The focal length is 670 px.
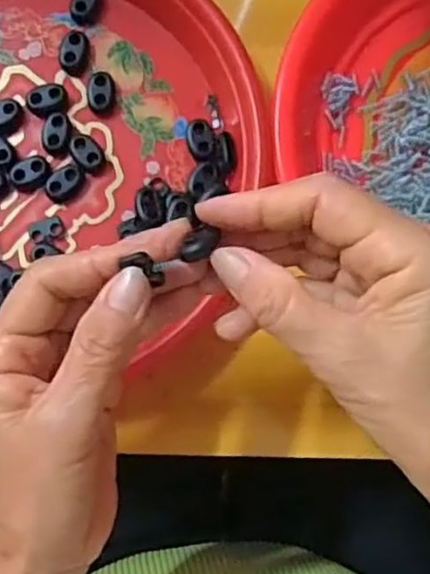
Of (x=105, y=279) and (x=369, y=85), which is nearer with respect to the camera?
(x=105, y=279)

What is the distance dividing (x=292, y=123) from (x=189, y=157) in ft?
0.182

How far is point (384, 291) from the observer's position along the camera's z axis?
230mm

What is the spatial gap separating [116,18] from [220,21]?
0.060m

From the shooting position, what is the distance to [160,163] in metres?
0.359

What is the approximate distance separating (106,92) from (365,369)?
0.696 feet

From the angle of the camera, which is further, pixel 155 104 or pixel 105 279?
pixel 155 104

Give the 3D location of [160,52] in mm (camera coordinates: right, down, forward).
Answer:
(-30, -126, 367)

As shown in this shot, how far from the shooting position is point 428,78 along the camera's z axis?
37.7cm

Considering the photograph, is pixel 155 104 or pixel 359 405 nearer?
pixel 359 405

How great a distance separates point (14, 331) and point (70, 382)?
0.106 ft

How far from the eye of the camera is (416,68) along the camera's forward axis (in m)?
0.376

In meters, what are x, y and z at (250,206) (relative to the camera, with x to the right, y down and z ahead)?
(0.012, -0.029, 0.246)

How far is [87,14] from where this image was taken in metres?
0.364

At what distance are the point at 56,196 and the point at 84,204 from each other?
0.050ft

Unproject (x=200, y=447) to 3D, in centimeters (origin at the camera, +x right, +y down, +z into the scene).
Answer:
(-0.8, 8.4, 34.6)

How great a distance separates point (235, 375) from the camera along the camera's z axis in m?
0.354

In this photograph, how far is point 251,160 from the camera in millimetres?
341

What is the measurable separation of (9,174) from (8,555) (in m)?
0.197

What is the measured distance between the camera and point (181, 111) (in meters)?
0.364

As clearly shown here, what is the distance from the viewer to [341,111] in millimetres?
368
